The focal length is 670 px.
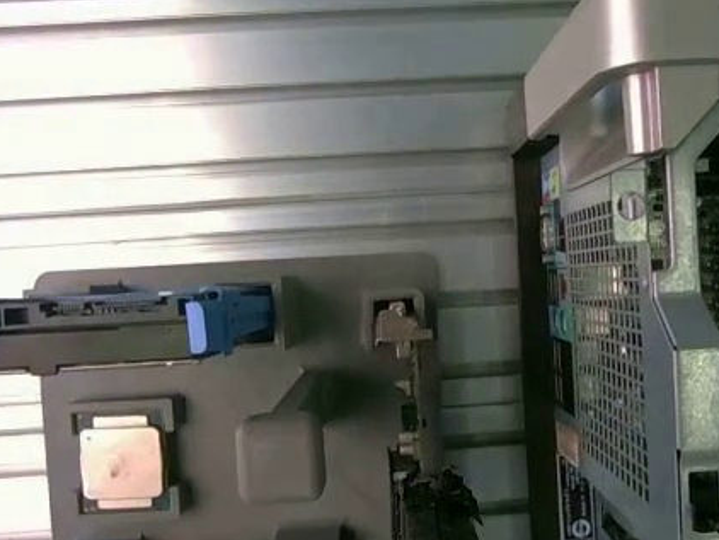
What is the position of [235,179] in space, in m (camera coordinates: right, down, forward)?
(-0.067, -0.049, 0.377)

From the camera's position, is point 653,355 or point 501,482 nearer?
point 653,355

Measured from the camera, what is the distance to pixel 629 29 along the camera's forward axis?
20.5 cm

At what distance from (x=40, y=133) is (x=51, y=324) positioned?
0.656 feet

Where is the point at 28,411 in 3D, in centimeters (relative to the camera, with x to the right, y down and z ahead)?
(-18.3, 7.9, 37.8)

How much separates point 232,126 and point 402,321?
185mm

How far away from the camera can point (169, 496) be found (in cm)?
35.6

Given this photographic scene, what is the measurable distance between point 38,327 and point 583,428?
0.230 m

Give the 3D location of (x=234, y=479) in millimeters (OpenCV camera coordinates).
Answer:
(-69, 115, 368)

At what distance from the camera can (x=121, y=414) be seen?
1.174 feet

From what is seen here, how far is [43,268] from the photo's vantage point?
1.250 feet

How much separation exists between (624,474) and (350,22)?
269 mm

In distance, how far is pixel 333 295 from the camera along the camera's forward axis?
0.370 m

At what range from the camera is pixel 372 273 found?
369mm

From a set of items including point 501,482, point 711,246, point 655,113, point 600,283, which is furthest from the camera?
point 501,482

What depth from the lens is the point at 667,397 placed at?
0.679 ft

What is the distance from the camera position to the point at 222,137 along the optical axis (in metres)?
0.377

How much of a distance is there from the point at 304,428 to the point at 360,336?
143mm

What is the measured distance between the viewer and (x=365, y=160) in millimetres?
374

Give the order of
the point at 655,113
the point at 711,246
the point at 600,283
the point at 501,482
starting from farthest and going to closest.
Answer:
the point at 501,482
the point at 711,246
the point at 600,283
the point at 655,113

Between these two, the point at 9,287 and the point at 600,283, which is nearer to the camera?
the point at 600,283

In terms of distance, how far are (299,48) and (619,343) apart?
9.24 inches

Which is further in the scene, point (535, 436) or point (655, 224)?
point (535, 436)
